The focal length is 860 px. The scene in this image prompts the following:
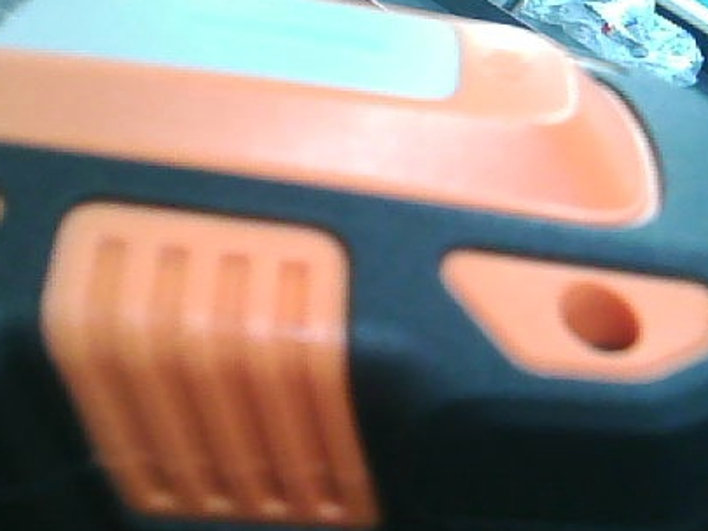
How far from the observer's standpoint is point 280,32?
0.081 metres

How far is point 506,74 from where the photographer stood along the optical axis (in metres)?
0.078

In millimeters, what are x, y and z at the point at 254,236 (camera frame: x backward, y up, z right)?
(-61, 2, -7)

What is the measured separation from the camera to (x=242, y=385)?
0.059 meters

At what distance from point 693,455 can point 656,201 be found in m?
0.020

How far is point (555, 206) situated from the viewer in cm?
6.5

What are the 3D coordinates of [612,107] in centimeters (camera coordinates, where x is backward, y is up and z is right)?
(-7.5, 1.4, 2.3)

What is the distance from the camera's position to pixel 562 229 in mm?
64

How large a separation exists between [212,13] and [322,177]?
0.093ft

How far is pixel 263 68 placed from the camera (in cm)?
7.4

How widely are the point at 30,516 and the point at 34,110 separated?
0.031m

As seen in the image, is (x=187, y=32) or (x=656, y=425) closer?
(x=656, y=425)

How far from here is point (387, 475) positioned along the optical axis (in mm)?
63

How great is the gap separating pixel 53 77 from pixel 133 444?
0.095ft

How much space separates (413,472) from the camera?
62 mm

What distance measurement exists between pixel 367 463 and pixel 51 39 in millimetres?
44

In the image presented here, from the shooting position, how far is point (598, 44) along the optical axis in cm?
141.2

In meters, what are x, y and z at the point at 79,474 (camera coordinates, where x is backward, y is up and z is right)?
(-0.066, -0.015, -0.020)
